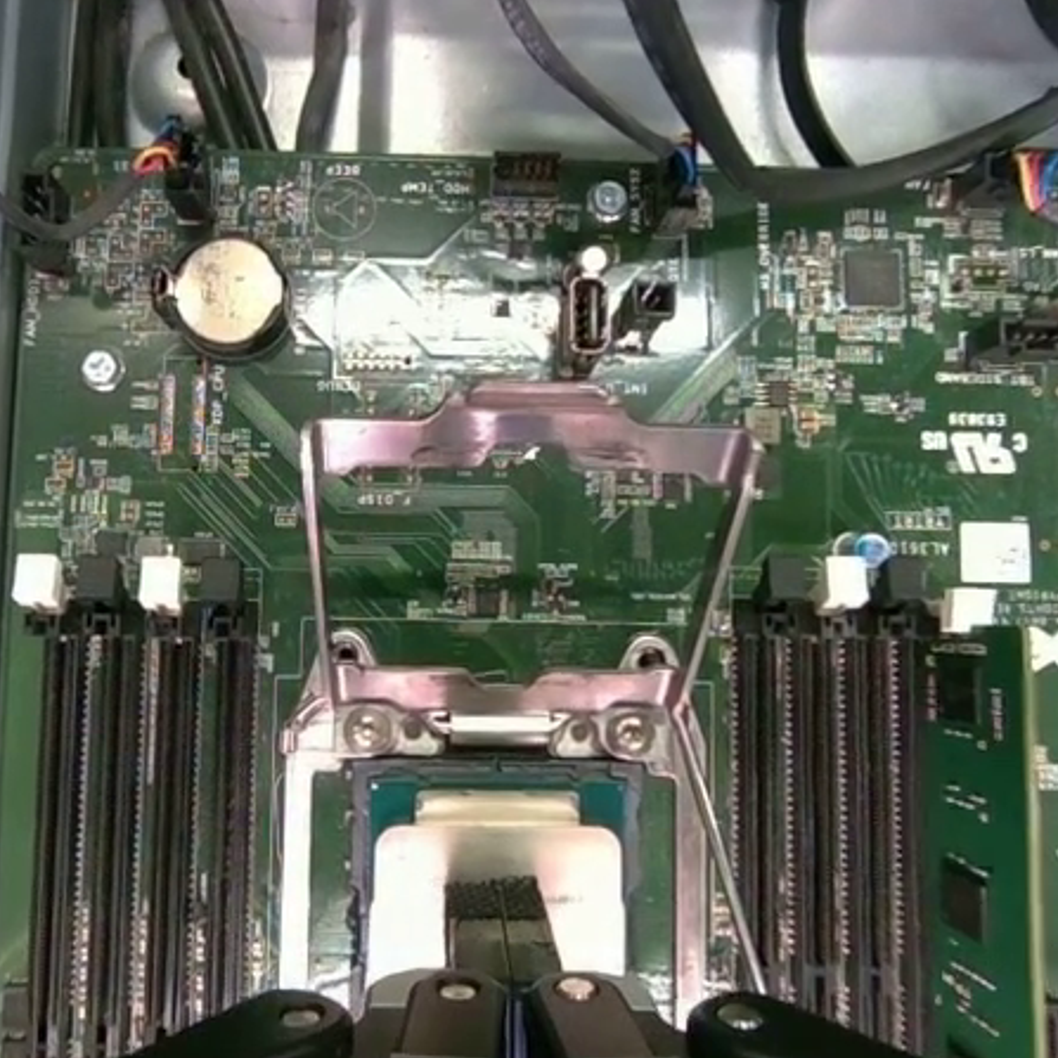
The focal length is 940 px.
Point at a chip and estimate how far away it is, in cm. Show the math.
Location: (869, 271)
Edges: (843, 279), (902, 279)
Size in pixels = 902 − 843 = 59 px
Real size ≈ 1.2 cm
Depth = focal length × real size / size in pixels = 940 × 1.2 / 59 = 19.1 cm
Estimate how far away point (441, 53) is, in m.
0.20
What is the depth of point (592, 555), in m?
0.17
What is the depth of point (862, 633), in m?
0.17
